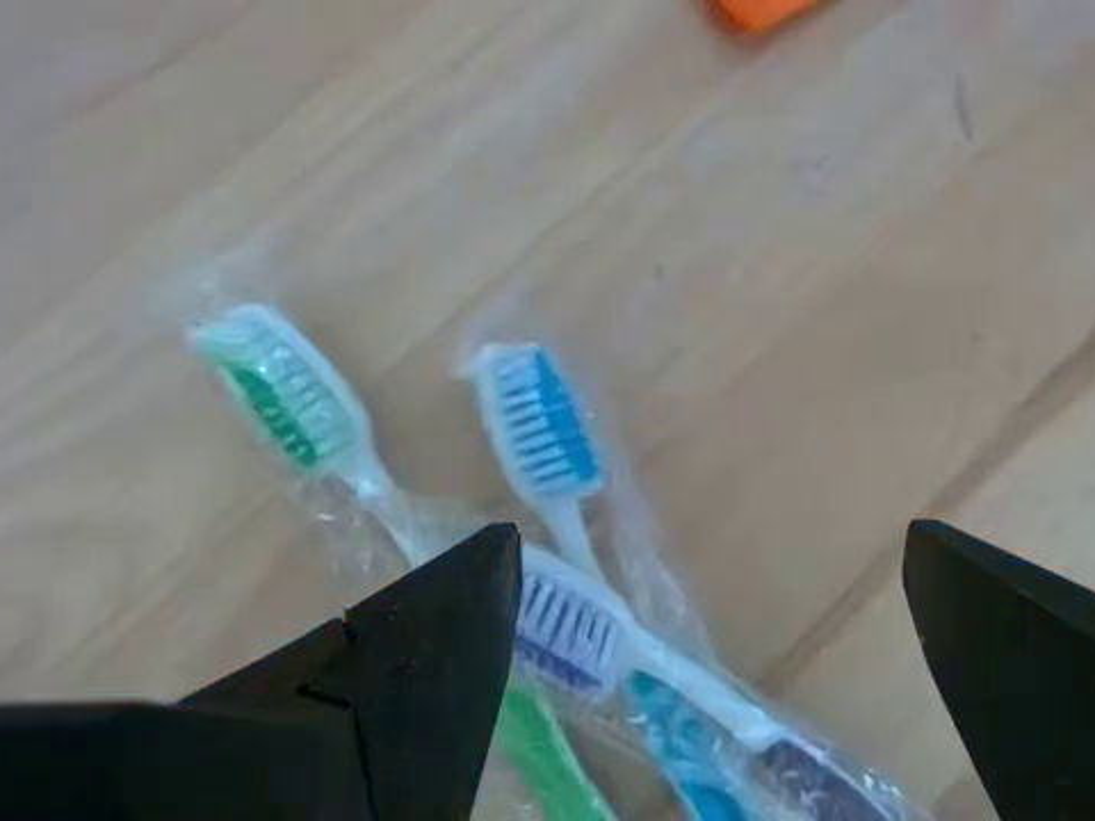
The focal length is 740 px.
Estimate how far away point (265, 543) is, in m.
0.131
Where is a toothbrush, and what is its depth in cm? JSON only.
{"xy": [530, 409], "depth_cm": 12.8}
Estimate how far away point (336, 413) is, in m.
0.125
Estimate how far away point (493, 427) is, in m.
0.133
